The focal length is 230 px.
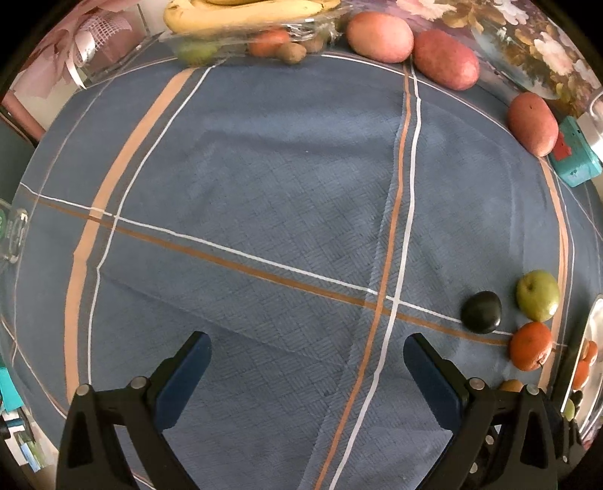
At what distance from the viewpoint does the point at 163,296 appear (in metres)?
0.121

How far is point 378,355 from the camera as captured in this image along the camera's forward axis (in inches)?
4.63

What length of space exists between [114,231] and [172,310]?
0.269 feet

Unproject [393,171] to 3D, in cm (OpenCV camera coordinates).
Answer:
(5.9, -6.2, 13.8)

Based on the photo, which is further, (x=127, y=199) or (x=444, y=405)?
(x=127, y=199)

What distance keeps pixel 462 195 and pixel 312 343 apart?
0.475 ft

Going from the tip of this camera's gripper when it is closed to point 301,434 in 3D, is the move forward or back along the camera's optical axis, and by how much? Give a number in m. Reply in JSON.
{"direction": "back", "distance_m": 0.022}

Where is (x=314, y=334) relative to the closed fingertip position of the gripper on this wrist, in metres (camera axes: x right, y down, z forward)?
(0.006, 0.002, -0.011)

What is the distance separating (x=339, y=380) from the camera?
0.377ft

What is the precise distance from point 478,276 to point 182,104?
0.276 meters

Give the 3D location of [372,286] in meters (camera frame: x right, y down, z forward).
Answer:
(0.038, 0.012, 0.124)

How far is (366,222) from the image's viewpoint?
131 mm

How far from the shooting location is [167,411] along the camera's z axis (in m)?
0.057

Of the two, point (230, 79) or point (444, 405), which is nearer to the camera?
point (444, 405)

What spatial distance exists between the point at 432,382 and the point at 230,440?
0.386 feet

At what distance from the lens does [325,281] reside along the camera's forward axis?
4.91 inches

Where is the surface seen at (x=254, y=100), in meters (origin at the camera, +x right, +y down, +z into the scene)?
(-0.040, -0.131, 0.148)

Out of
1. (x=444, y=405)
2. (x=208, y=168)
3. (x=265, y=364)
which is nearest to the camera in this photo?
(x=444, y=405)

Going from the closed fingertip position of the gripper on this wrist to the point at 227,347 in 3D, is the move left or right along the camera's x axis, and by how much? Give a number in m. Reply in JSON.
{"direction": "left", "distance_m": 0.043}

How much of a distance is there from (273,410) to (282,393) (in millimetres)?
12

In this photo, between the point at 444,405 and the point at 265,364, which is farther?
the point at 265,364

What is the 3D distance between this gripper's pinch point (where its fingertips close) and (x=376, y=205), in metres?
0.083

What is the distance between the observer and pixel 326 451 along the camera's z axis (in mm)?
106

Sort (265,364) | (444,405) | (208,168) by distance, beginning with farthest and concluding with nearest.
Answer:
(208,168) > (265,364) > (444,405)

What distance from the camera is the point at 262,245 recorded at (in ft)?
0.419

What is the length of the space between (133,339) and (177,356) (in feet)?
0.241

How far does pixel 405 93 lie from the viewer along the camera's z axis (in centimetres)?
15.2
